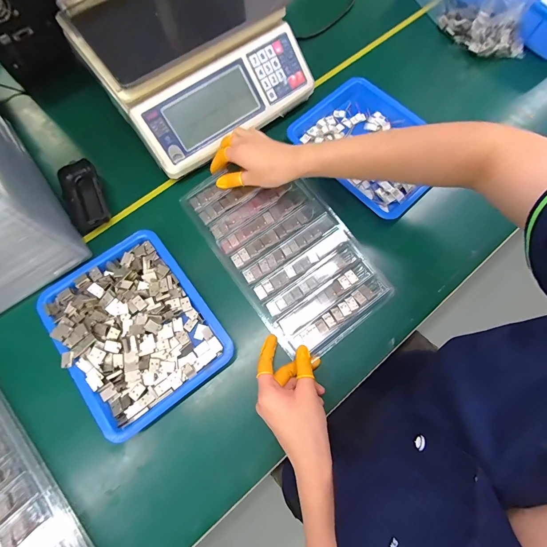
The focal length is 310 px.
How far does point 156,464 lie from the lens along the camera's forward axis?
1.186ft

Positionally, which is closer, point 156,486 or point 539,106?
point 156,486

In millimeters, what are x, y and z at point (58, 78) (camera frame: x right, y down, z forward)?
(-365, -331, 521)

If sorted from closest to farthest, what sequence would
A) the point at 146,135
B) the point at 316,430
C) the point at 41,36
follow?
the point at 316,430 → the point at 146,135 → the point at 41,36

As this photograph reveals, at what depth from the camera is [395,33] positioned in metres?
0.540

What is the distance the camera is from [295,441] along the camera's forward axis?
31.0 centimetres

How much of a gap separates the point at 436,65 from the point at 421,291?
0.425 m

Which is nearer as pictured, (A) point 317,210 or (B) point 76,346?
(B) point 76,346

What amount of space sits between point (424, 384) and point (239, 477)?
0.775 feet

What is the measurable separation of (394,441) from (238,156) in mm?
366

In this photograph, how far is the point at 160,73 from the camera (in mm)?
418

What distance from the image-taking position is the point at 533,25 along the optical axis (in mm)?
510

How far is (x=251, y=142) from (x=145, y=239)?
0.197 metres

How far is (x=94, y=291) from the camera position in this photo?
15.14 inches

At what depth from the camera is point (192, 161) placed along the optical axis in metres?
0.449

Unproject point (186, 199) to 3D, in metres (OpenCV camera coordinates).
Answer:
(-0.129, -0.111, 0.458)

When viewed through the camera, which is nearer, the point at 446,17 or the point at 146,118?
the point at 146,118

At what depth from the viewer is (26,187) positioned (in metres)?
0.366

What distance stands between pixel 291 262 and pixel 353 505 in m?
0.272

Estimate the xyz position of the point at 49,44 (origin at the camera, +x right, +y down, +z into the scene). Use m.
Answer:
(-0.359, -0.369, 0.494)

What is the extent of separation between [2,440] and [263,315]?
326mm

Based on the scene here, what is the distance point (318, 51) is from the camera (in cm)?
71.5

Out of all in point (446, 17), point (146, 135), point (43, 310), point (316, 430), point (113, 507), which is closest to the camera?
point (316, 430)
